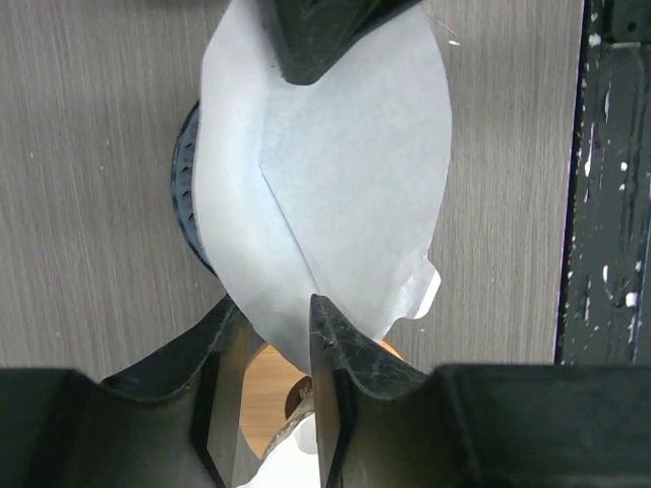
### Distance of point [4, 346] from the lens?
363 millimeters

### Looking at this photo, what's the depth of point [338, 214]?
150 millimeters

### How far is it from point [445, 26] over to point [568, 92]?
110 millimeters

